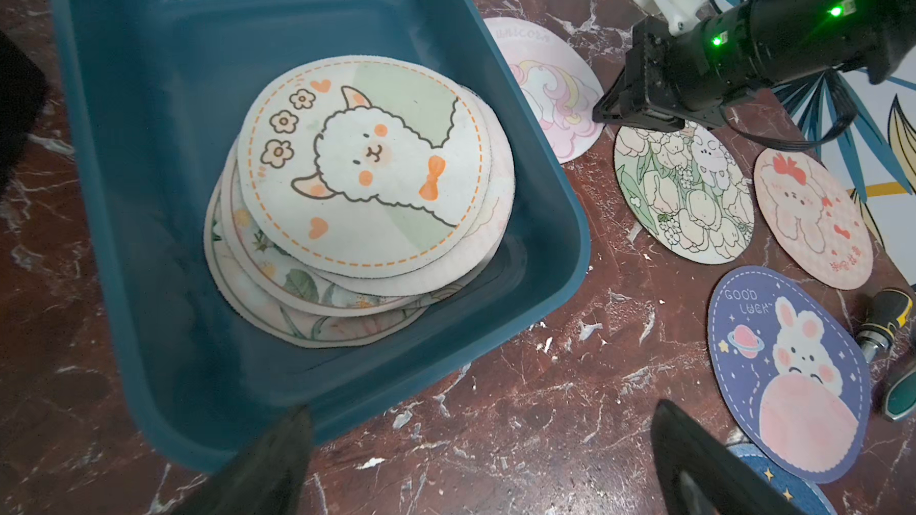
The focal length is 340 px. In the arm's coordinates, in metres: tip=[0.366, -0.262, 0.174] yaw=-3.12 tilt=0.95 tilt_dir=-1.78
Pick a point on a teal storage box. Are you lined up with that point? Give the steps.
Teal storage box: at (152, 182)
Going straight down, the gripper lands at: (410, 402)
Offset right in the picture ≈ -0.167 m
Offset up in the picture ≈ 0.112 m
Picture right, in the arm's axes = (cos(yaw), sin(yaw)) = (cos(-3.12), sin(-3.12)) = (-1.000, -0.022)
Picture up, in the arm's axes = (-sin(yaw), cos(yaw)) = (0.022, -1.000)
Move = offset right × picture right + offset up × picture up = -0.167 × (-1.000, -0.022) + 0.112 × (0.022, -1.000) = (0.169, -0.108) m
New position = tip + move = (0.366, -0.262) + (0.169, -0.108) = (0.535, -0.370) m
Length of the move = √(0.169² + (-0.108)²) = 0.201 m
Lined up (within 0.02 m)? 0.201 ≥ 0.02, so no
